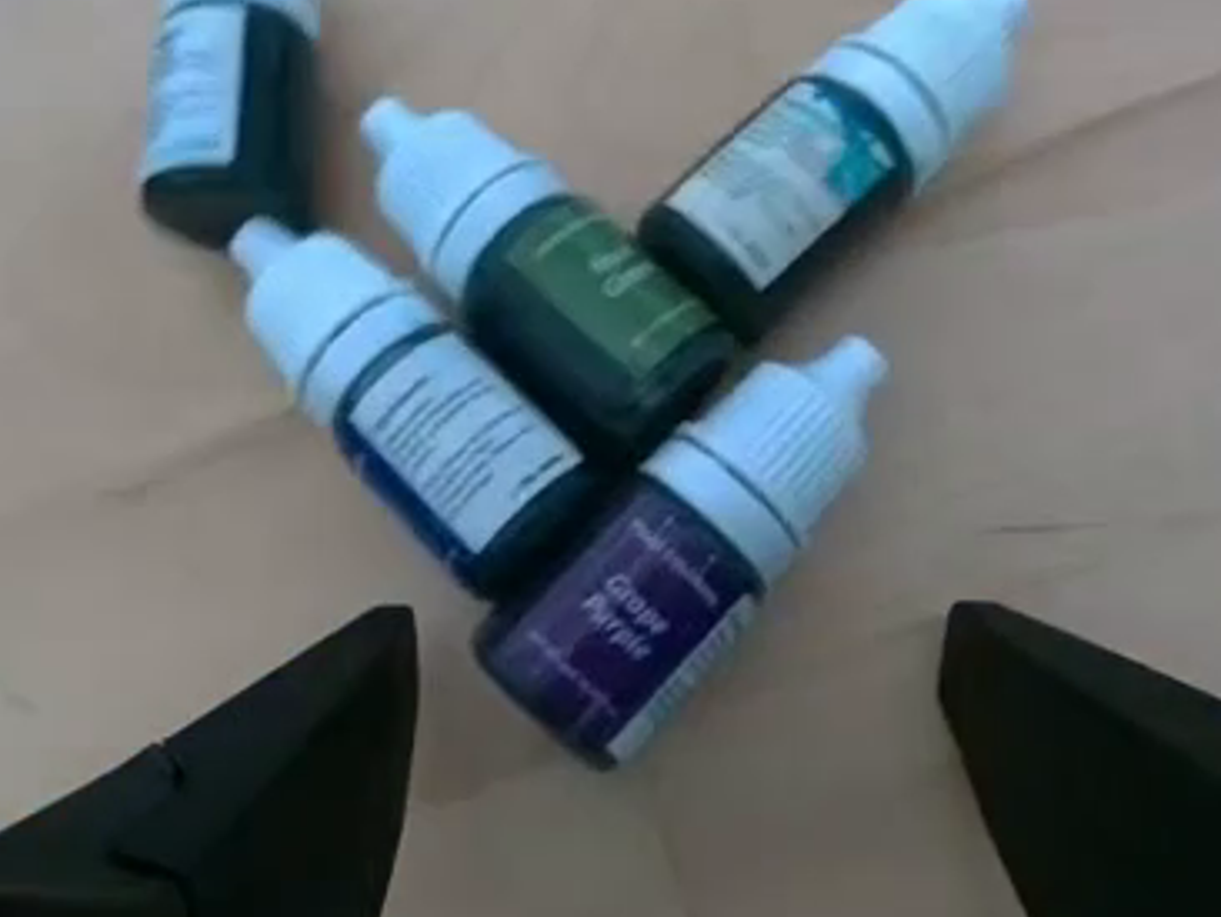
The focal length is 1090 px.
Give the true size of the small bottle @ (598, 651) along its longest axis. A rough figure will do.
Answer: 5 cm
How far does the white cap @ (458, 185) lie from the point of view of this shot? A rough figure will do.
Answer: 11 cm
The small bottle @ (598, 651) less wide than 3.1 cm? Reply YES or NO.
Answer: YES
